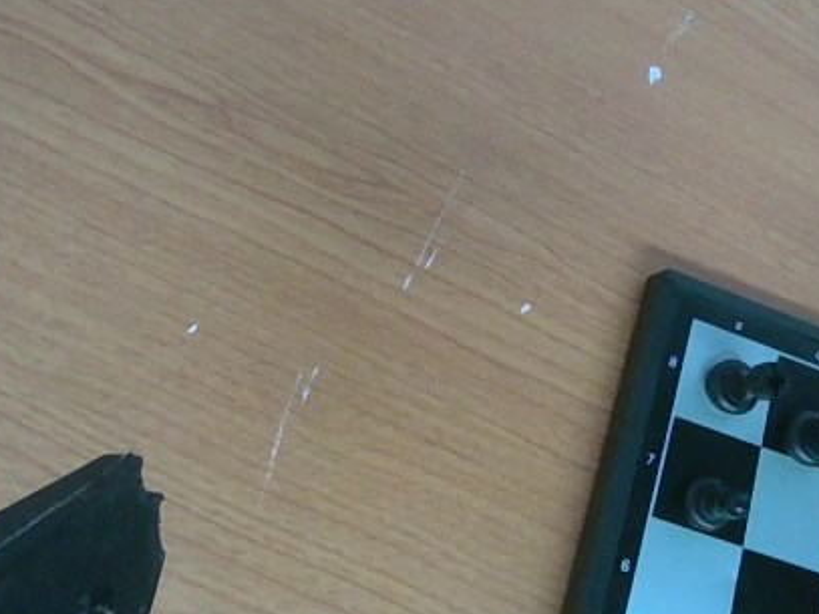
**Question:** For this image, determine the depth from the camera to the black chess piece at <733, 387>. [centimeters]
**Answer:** 25 centimeters

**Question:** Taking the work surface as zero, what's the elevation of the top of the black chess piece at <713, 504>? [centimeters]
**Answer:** 3 centimeters

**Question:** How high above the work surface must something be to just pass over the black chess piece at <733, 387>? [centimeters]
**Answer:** 4 centimeters

